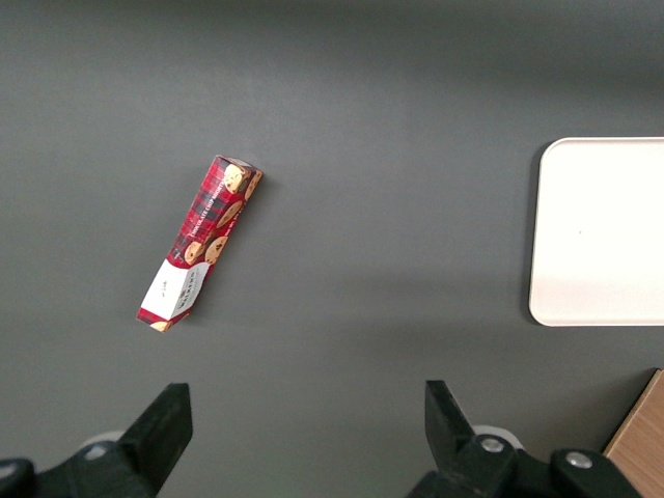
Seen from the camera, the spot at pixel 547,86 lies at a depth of 50.7 centimetres.
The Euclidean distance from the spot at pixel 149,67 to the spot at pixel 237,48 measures 11.0 centimetres.
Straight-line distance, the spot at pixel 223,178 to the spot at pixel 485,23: 36.9 centimetres.
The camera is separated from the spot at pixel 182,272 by 46.9 centimetres.
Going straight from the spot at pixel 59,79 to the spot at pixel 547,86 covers 60.8 centimetres.
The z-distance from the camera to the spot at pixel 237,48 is 49.1 centimetres.
